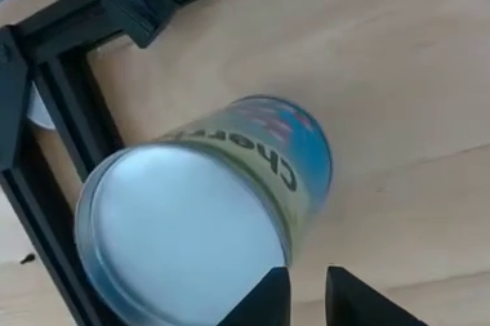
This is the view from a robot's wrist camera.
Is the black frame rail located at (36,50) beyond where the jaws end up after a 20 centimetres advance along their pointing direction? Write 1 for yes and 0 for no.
0
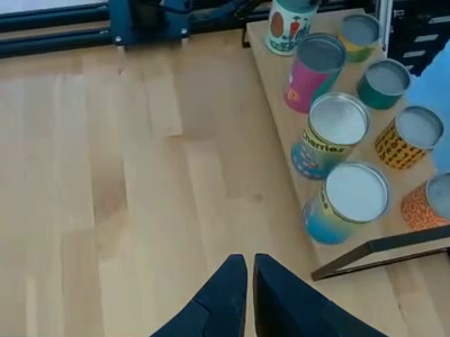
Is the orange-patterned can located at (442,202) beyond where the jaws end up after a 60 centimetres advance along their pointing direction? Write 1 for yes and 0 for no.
0
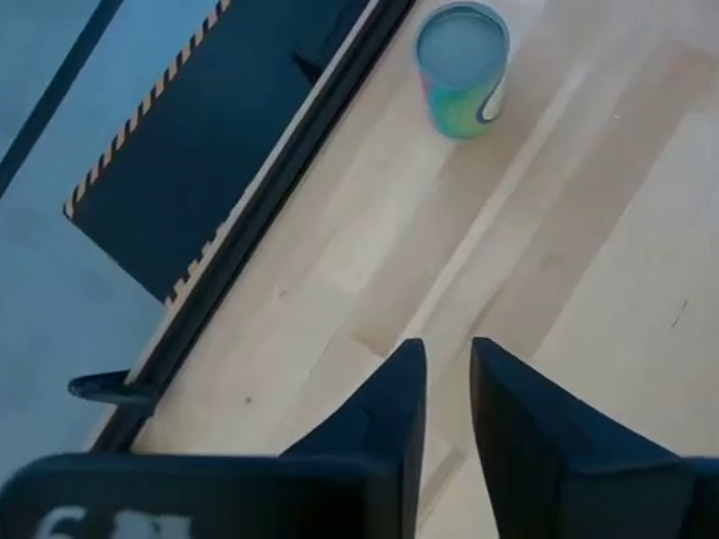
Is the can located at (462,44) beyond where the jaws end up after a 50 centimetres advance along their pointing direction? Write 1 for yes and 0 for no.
0
